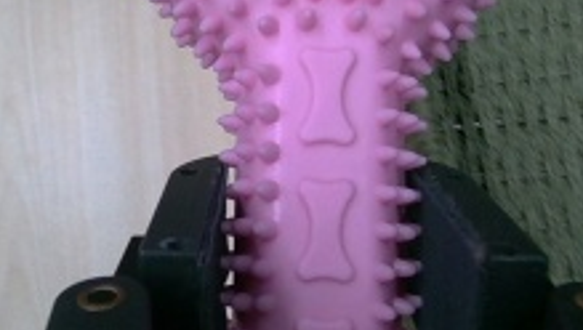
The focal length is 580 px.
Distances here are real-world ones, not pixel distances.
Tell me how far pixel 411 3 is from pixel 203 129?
218 millimetres

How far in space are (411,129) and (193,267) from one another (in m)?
0.034

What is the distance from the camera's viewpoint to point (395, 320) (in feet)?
0.250

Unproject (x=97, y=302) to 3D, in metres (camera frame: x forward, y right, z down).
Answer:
(0.066, -0.023, 0.016)

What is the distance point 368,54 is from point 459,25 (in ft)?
0.049

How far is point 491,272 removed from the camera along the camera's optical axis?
69mm

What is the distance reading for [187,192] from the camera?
84 mm

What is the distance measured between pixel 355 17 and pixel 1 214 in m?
0.257

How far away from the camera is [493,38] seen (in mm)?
291

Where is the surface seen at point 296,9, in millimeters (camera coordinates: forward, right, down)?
(78, 1, -21)

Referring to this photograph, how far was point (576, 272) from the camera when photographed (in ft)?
0.875

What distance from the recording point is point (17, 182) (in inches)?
11.10

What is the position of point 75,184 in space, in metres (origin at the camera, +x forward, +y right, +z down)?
(0.281, -0.107, 0.010)

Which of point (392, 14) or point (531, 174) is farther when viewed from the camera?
point (531, 174)

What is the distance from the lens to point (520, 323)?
7.1 cm

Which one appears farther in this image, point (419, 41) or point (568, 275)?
point (568, 275)

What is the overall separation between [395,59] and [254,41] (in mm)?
19

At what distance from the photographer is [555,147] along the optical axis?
279 millimetres

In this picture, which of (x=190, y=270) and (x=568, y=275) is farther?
(x=568, y=275)

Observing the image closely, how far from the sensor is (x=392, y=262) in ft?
0.254

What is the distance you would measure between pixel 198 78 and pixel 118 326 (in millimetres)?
241
